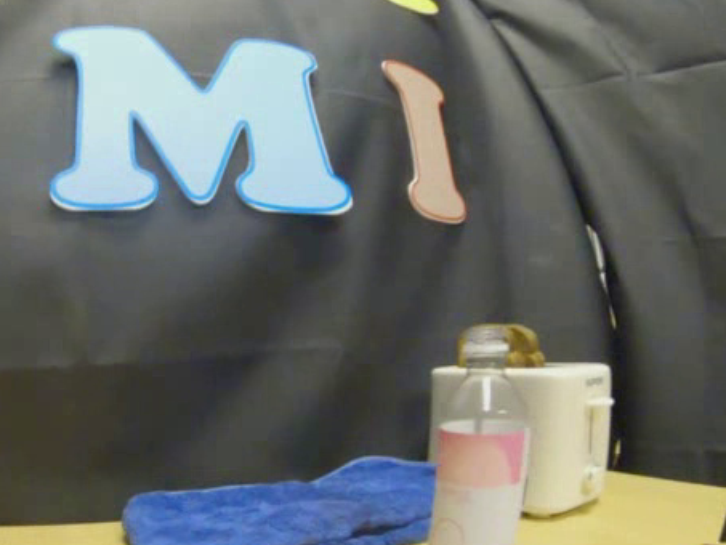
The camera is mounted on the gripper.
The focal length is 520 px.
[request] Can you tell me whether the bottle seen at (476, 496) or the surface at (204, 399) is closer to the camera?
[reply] bottle seen at (476, 496)
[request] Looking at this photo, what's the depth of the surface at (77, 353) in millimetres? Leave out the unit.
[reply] 458
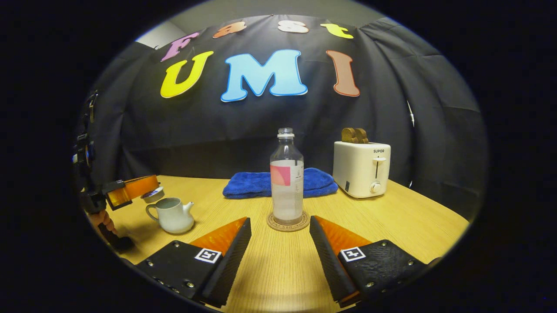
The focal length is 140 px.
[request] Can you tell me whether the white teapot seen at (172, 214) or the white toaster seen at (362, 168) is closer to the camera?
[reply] white teapot
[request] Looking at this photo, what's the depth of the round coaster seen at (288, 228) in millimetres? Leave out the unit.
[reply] 232
